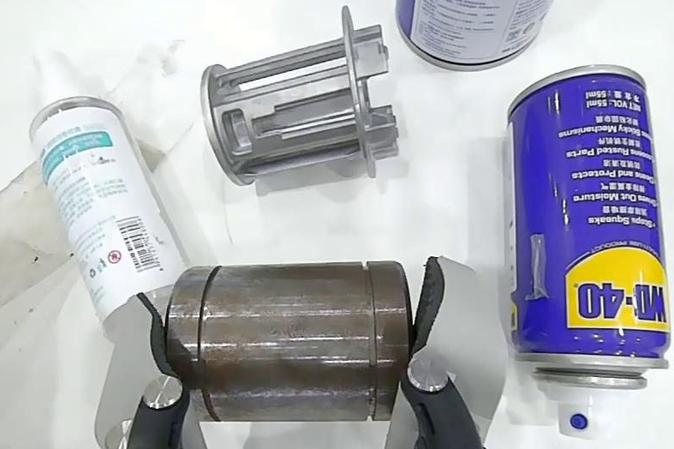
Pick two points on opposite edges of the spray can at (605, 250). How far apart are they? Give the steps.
Physical size ≈ 4.3 cm
Endpoints: (509, 254), (662, 248)
Size in the image = √((662 − 509)² + (254 − 248)²) = 153 px
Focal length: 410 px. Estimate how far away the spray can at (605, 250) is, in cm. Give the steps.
Distance = focal length × physical size ÷ size in the image = 410 × 4.3 ÷ 153 = 11.5 cm
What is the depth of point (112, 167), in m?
0.16
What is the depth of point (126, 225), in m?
0.15
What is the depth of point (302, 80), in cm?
13.4
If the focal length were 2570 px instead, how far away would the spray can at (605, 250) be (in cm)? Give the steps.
Distance = focal length × physical size ÷ size in the image = 2570 × 4.3 ÷ 153 = 72.2 cm
